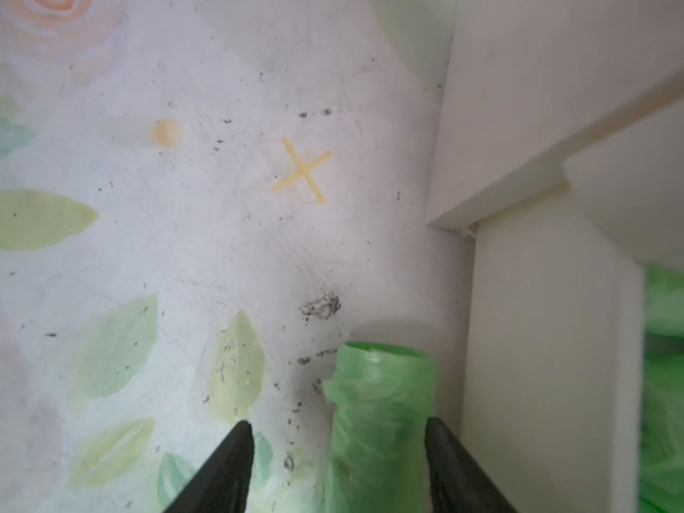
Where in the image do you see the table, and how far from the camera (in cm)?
(200, 243), 12.6 cm

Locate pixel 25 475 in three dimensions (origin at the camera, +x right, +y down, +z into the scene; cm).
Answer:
(-12.9, 8.3, 11.1)

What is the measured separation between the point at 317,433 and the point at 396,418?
0.051 metres

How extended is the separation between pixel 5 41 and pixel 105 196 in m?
0.075

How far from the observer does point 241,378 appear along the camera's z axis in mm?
123

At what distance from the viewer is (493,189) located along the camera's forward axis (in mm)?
92

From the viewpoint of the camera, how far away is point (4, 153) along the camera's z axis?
120 millimetres

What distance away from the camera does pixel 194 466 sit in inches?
4.62

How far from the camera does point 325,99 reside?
138 millimetres

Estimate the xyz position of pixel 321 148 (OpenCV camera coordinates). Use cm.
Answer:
(-1.0, -4.7, 13.6)

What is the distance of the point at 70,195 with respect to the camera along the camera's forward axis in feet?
0.400

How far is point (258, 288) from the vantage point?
0.127m

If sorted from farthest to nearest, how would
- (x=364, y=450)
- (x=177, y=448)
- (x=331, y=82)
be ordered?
(x=331, y=82) → (x=177, y=448) → (x=364, y=450)

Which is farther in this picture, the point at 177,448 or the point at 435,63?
the point at 435,63

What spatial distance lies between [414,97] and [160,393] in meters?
0.171

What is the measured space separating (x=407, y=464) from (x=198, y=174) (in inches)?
5.29

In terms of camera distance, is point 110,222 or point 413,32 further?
point 413,32

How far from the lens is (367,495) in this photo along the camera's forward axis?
0.298 ft

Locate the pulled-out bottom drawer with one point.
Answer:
[551, 356]
